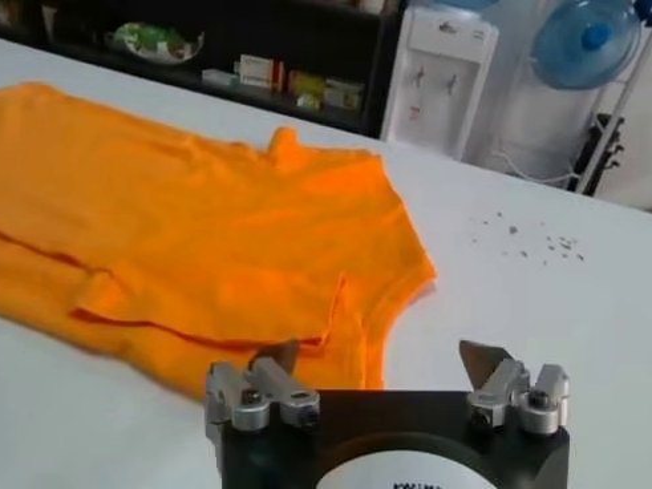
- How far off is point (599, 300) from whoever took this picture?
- Depth: 0.365m.
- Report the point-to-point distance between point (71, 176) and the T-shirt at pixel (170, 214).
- About 0.113m, straight-line.
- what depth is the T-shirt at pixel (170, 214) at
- Somewhere near 0.391m.
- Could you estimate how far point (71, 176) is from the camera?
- I'd say 0.423m.
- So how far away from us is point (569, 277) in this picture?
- I'd say 0.390m.
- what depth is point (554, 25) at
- Looks like 1.263m.
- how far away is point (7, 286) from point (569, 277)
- Roughly 0.445m.
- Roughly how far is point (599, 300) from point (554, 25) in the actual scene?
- 1.232m
